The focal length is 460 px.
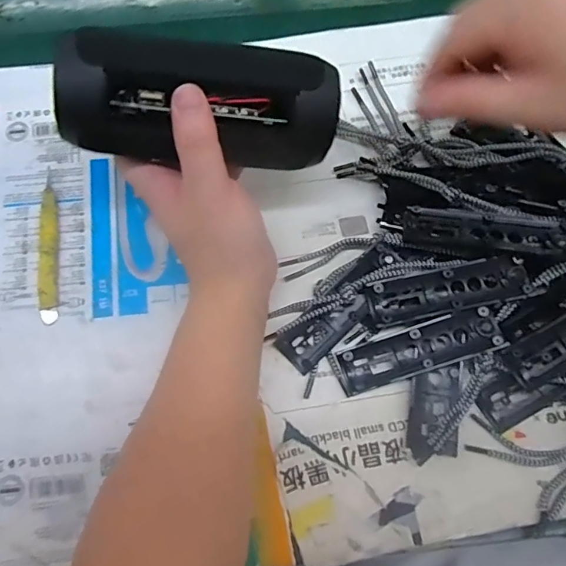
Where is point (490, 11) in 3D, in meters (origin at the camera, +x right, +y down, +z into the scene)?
(0.098, -0.130, 0.232)

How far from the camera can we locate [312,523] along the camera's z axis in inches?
11.49

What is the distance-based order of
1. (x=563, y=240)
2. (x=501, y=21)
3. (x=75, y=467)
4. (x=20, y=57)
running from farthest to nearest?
(x=20, y=57), (x=563, y=240), (x=75, y=467), (x=501, y=21)

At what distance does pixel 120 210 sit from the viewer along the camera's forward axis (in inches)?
12.66

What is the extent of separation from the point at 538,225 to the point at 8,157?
371 millimetres

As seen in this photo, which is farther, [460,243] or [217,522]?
[460,243]

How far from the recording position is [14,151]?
32.1 cm

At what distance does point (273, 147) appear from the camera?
0.259 meters

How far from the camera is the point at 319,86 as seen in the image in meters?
0.247

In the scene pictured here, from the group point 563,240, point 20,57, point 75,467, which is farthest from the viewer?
point 20,57

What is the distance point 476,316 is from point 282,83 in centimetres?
19.1

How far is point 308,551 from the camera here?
0.943ft

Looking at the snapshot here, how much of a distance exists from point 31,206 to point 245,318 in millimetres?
185

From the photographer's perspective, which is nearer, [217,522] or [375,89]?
[217,522]

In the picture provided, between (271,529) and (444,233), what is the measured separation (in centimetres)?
21.8

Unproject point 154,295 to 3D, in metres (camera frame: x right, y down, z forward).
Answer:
(-0.090, 0.009, 0.312)

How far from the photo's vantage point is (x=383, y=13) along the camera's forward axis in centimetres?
38.6

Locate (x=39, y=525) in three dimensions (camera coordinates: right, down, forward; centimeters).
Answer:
(-14.9, 14.7, 26.8)

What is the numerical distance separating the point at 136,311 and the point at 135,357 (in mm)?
31

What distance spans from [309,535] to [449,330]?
0.510 feet

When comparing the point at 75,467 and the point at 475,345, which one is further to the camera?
the point at 475,345

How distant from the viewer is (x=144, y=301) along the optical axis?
310mm

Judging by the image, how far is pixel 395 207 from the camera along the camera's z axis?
0.333m
